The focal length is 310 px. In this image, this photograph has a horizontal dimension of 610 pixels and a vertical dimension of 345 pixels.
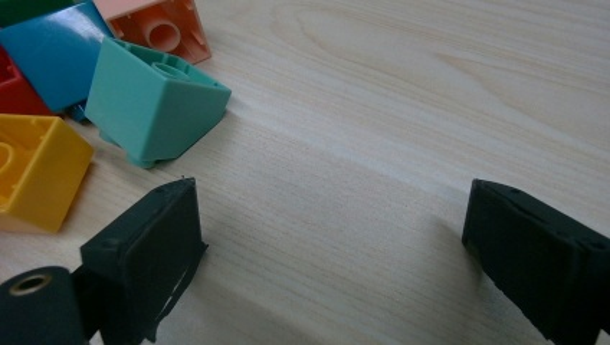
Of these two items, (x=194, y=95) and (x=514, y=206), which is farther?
(x=194, y=95)

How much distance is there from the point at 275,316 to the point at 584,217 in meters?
0.108

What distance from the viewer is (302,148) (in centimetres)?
11.8

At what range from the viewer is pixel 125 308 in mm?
56

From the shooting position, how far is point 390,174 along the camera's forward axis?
113 millimetres

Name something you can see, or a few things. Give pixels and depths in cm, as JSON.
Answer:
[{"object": "teal brick", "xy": [154, 101], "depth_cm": 9.5}]

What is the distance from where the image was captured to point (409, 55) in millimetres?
142

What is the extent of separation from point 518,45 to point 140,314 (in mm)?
180

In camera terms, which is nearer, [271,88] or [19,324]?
[19,324]

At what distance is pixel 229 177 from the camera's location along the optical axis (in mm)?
112

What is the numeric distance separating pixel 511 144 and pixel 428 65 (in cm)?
4.9

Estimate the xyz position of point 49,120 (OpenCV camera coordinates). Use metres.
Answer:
(-0.078, -0.016, 0.094)

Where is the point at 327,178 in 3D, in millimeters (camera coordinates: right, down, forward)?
(8, 2, 112)

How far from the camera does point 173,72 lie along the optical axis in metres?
0.109

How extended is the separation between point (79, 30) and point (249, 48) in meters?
0.065

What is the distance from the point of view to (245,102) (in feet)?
0.422

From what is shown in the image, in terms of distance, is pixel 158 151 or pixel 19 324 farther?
pixel 158 151

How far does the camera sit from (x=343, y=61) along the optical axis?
14.0cm
